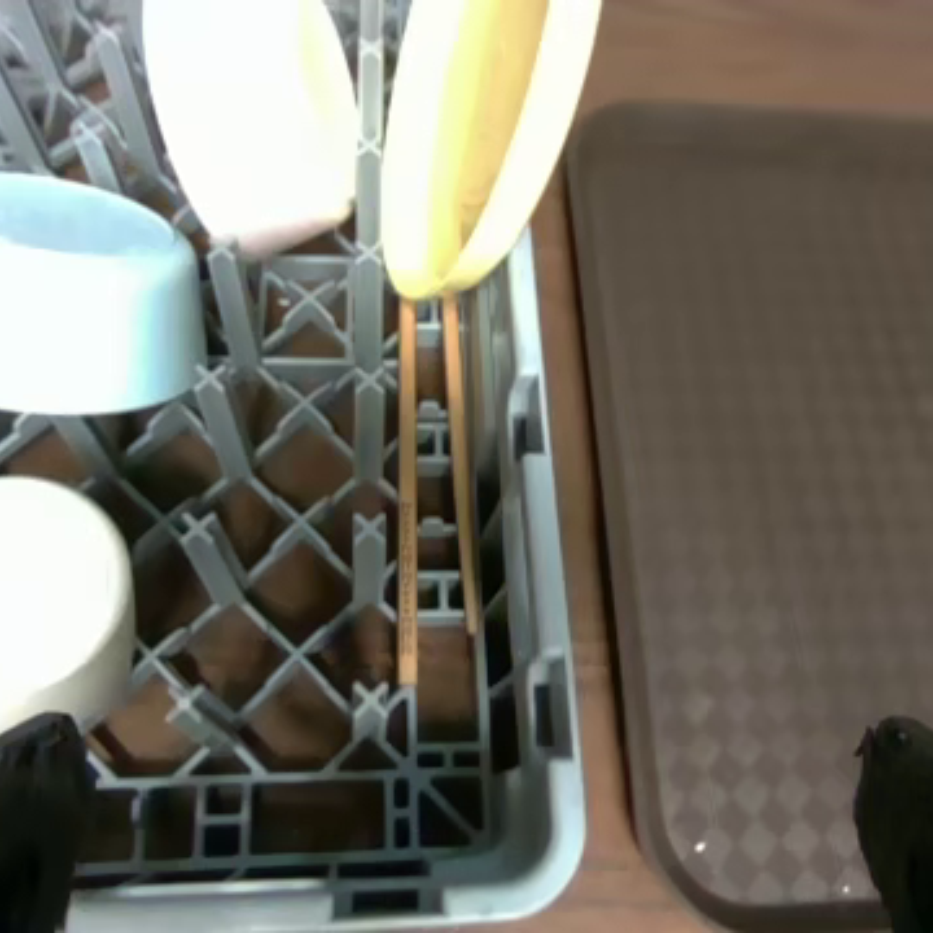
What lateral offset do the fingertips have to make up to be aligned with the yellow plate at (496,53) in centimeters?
Around 1 cm to the right.
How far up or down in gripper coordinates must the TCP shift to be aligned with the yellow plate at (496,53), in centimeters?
Move 7 cm up.
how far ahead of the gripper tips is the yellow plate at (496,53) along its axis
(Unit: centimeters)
The yellow plate at (496,53) is 24 cm ahead.
